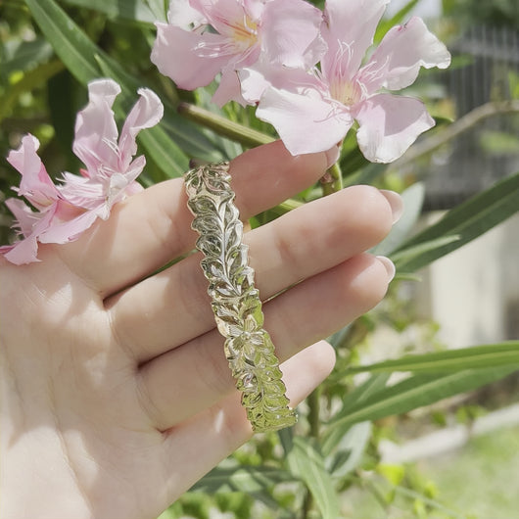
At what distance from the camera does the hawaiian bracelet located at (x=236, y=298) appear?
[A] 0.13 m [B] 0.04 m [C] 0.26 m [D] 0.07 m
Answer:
[C]
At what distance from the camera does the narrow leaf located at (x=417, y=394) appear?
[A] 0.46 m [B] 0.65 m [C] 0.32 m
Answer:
[C]
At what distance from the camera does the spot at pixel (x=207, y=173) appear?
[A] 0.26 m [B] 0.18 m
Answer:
[A]
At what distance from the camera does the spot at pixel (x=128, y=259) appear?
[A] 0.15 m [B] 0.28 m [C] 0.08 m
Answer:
[B]
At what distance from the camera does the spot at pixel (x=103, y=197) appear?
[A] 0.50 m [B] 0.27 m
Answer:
[B]
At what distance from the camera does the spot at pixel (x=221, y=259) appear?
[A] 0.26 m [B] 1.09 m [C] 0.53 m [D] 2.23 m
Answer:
[A]
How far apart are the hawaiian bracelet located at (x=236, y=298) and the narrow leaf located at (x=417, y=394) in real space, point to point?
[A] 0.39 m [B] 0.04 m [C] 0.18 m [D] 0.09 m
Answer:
[D]
